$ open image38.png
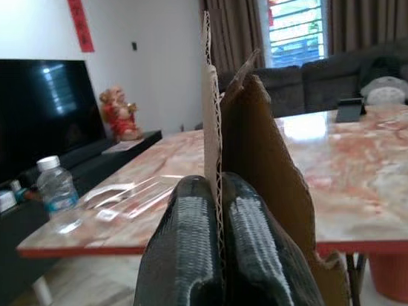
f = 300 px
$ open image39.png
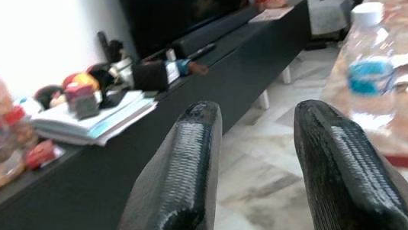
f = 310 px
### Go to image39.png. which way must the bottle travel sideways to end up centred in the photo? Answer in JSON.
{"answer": "left"}

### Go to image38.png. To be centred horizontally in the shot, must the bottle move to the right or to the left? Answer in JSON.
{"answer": "right"}

